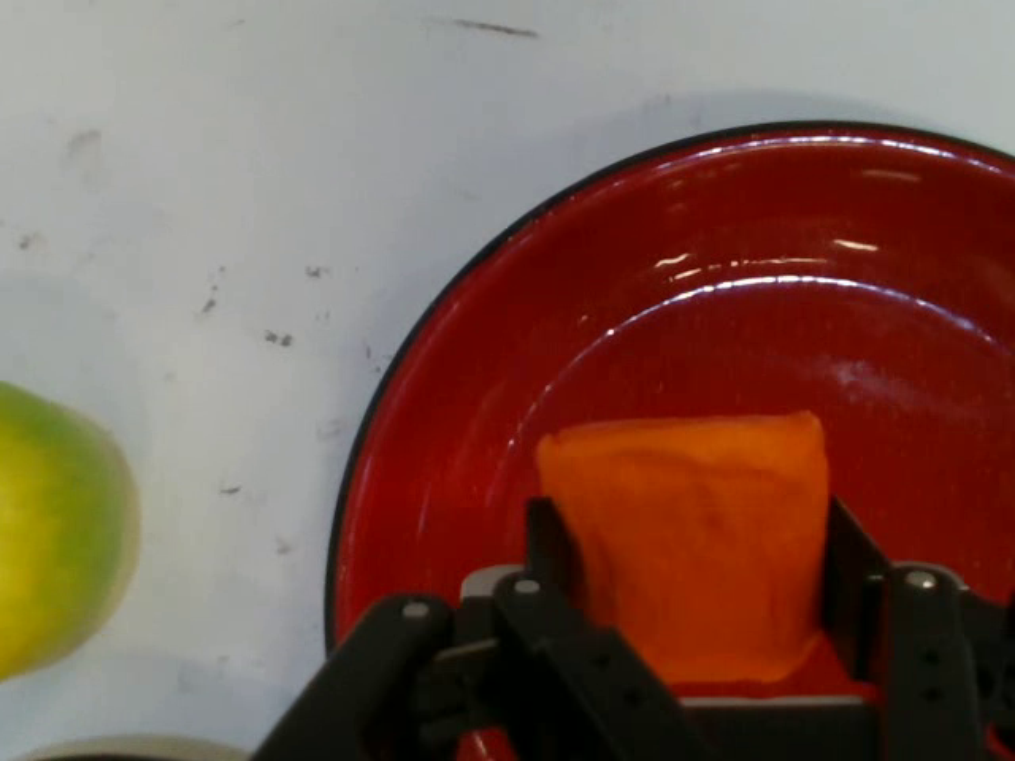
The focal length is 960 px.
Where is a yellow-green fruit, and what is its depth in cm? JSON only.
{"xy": [56, 531], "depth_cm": 24.0}
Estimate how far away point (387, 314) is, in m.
0.30
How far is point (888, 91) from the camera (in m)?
0.30
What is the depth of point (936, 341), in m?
0.28
